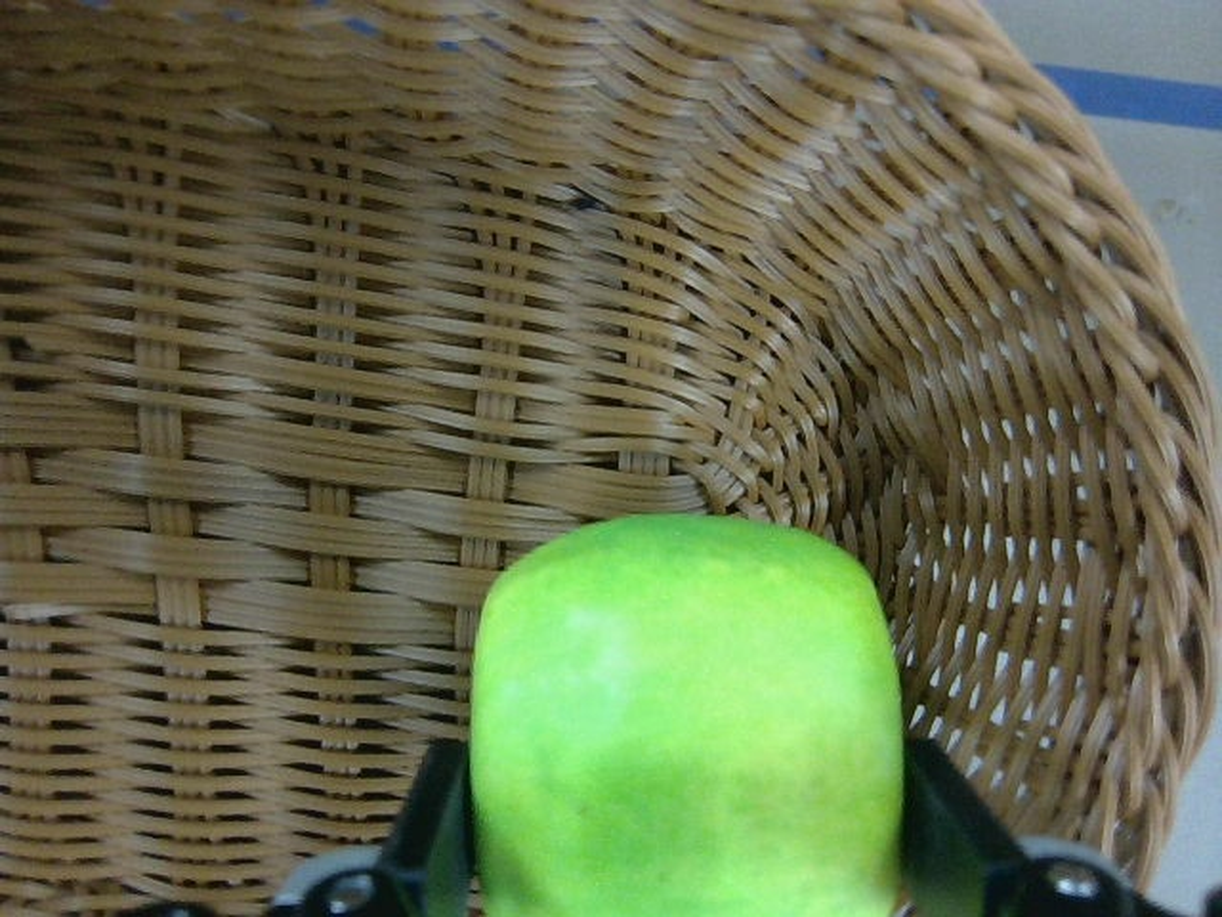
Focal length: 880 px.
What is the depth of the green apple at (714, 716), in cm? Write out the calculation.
Actual size ≈ 7.0 cm
Edge pixels: (472, 716), (900, 716)
Size in the image = 900 - 472 = 428 px
Depth = focal length * actual size / size in the image = 880 * 7.0 / 428 = 14.4 cm
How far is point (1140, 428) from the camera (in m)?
0.148
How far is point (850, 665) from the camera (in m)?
0.139
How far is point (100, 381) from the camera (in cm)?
17.5
